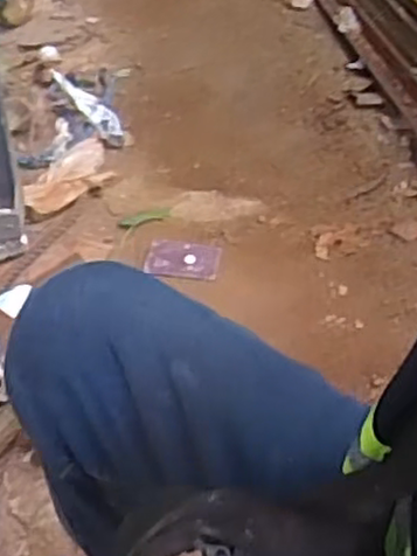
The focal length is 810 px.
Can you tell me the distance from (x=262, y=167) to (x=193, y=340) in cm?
114.9

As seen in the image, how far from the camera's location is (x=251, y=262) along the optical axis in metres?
1.389

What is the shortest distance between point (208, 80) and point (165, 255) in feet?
2.318

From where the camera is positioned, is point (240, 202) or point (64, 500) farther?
point (240, 202)

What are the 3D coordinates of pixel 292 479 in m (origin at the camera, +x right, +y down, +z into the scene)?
(0.052, 0.125, 0.509)

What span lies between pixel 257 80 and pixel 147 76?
0.282 meters

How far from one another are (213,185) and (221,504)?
1.267 meters

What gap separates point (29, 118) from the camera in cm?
180.1

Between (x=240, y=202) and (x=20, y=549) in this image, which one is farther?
(x=240, y=202)

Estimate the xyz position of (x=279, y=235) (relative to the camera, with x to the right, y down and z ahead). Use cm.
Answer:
(12.8, -7.7, 145.8)

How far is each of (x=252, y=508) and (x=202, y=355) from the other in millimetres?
186

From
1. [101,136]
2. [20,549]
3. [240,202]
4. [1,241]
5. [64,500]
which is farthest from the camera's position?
[101,136]

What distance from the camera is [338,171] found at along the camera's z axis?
5.346 ft

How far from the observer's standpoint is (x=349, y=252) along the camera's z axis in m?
1.399

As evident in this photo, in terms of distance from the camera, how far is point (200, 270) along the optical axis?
1373 millimetres

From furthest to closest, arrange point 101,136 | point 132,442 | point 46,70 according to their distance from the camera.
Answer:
point 46,70
point 101,136
point 132,442

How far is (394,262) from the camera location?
4.498 ft

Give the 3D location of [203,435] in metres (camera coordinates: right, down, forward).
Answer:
(-0.003, 0.097, 0.505)

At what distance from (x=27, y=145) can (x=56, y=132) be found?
7.0 cm

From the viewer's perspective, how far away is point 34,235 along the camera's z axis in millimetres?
1475

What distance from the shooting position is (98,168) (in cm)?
164.3

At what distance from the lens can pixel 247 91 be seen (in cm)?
190.3

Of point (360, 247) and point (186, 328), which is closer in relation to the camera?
point (186, 328)
